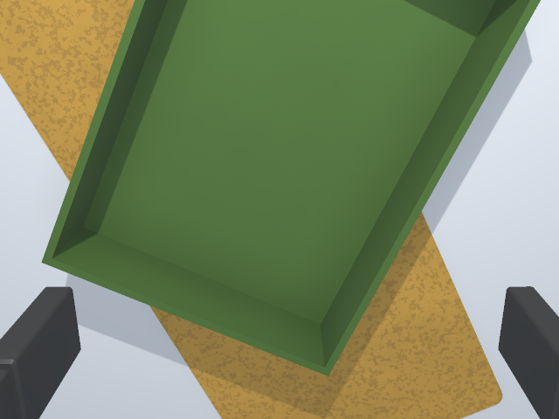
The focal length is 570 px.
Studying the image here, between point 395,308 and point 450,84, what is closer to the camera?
point 450,84

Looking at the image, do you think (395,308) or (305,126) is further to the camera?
(395,308)

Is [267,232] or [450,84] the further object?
[267,232]

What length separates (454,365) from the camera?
1.444 ft

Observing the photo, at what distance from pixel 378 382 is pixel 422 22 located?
26.8 centimetres

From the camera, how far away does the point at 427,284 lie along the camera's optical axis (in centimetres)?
41.9

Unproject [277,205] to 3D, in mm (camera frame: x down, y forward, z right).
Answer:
(-3, 398, -1)

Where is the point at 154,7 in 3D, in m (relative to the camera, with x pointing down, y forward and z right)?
(-0.116, 0.330, -0.072)

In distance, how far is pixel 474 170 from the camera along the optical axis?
1.286ft

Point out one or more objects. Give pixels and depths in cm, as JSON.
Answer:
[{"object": "bin", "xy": [274, 156], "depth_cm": 38.7}]

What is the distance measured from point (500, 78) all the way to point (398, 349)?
0.211 meters

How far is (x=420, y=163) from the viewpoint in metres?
0.361

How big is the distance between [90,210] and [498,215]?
28.6 cm

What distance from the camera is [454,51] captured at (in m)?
0.363

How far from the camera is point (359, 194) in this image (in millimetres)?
394

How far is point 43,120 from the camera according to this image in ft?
1.264

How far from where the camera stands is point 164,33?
1.191 ft

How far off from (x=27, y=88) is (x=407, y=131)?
251 millimetres
